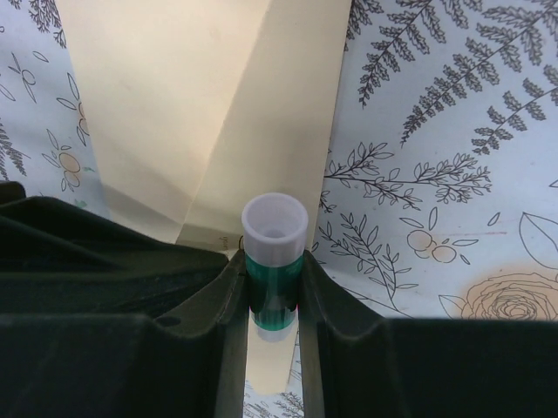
What distance is the point at (508, 66) from the camera at? Use centimeters. Use a full sentence. Judging by eye, the point at (508, 66) is 9.2 cm from the camera.
Give me the depth of the point at (220, 230). Use centimeters. Use a full sentence. From where the picture was taken, the point at (220, 230) is about 16.1 cm away.
Along the viewing direction, how far away is the point at (425, 43)? Use centimeters. Use a full sentence. The distance from the camera to the point at (425, 43) is 9.5 cm.
does the point at (357, 99) exceed 5 cm in distance from the camera yes
